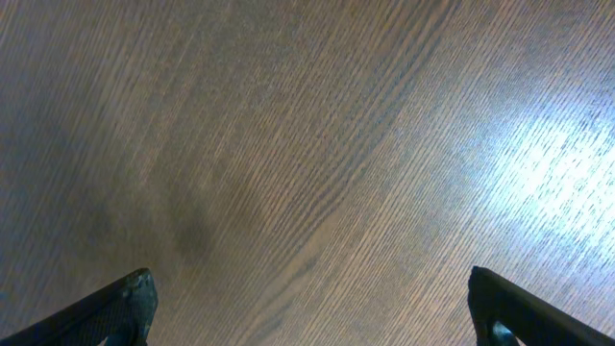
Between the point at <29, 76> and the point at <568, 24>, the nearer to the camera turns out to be the point at <568, 24>.
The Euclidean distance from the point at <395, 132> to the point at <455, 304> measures 122 mm.
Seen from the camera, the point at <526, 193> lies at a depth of 197 mm.
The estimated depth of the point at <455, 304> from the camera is 207 mm.
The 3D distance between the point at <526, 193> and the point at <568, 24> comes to 104 mm.
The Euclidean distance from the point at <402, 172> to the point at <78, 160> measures 230 mm.
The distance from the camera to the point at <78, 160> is 226 mm.
